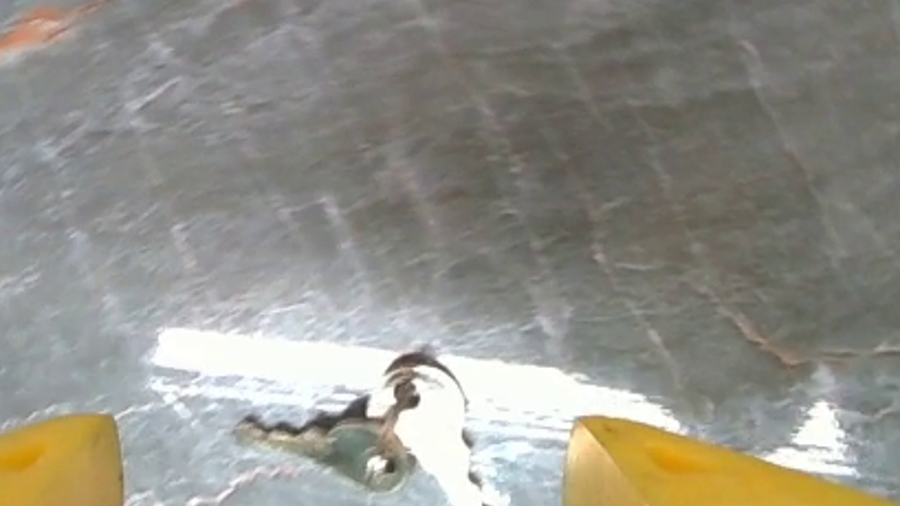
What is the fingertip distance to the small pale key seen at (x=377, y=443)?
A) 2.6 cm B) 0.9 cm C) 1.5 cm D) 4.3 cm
D
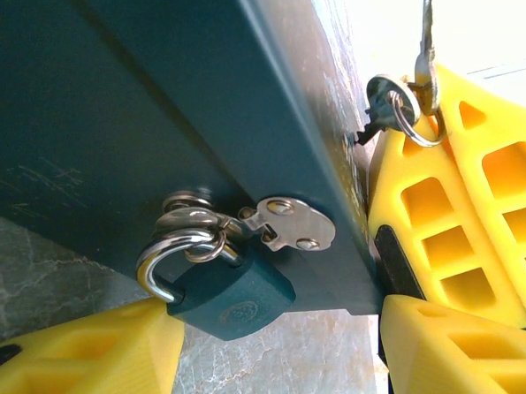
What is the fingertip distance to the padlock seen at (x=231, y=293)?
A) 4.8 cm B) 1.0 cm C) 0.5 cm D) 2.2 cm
D
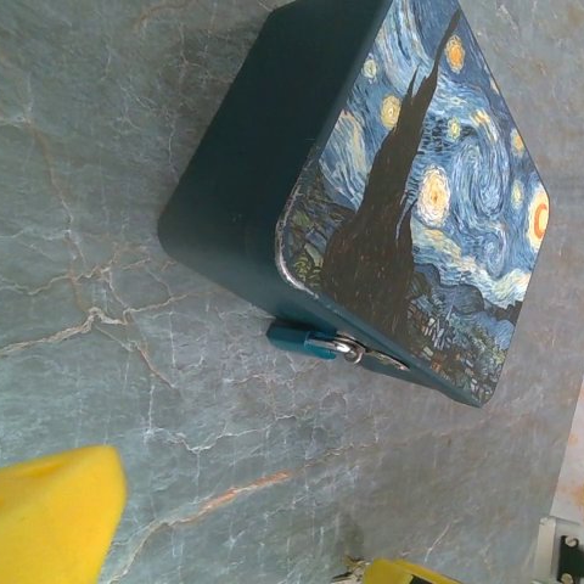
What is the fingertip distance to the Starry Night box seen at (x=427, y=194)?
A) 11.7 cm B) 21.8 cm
A
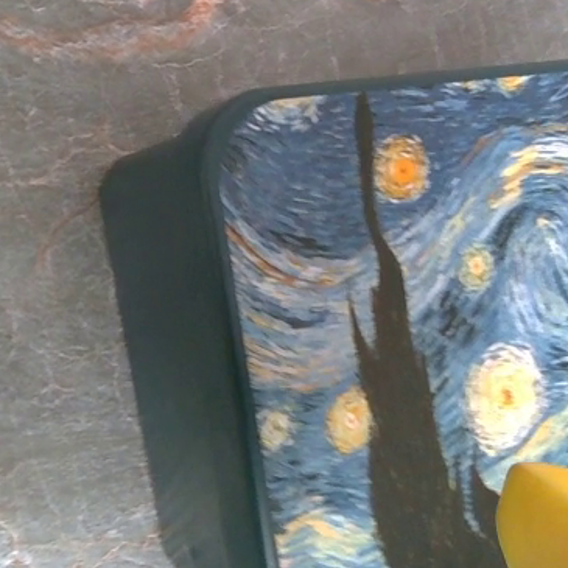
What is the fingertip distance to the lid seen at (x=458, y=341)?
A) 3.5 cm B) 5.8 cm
B
